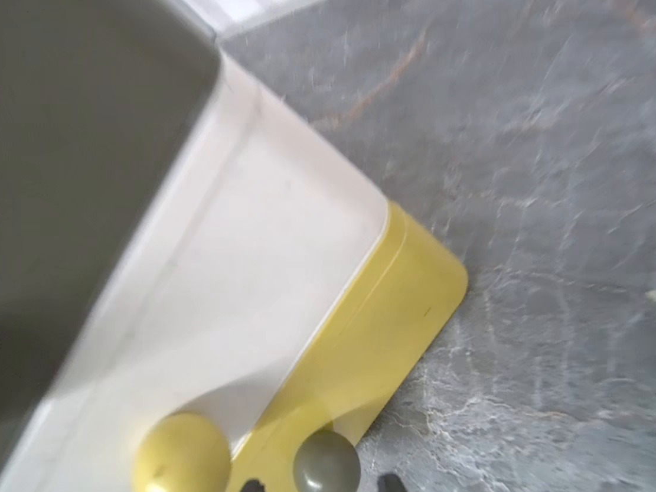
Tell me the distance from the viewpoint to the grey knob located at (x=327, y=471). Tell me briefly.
0.149 metres or so.
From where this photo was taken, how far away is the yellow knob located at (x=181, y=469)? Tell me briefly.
I'd estimate 0.102 metres.
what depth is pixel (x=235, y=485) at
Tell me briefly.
I'd say 0.145 metres.
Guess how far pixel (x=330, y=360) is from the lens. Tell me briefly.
It's 0.146 metres away.
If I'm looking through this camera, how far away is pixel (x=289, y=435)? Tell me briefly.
Estimated at 0.153 metres.
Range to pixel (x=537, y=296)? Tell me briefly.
I'd estimate 0.170 metres.
